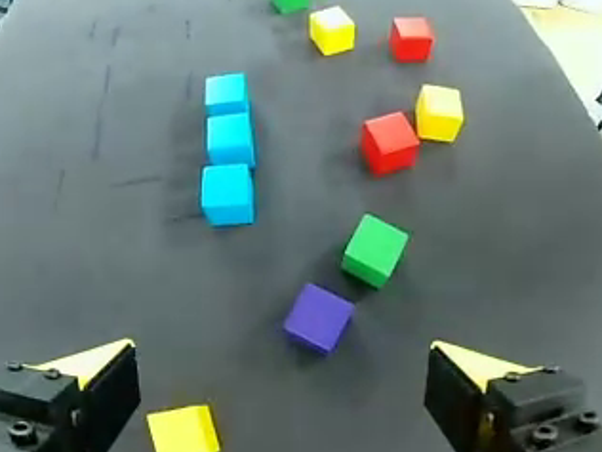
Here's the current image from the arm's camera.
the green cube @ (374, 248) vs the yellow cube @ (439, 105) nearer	The green cube.
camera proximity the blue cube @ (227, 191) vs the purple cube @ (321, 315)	The purple cube.
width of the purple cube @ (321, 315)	3 cm.
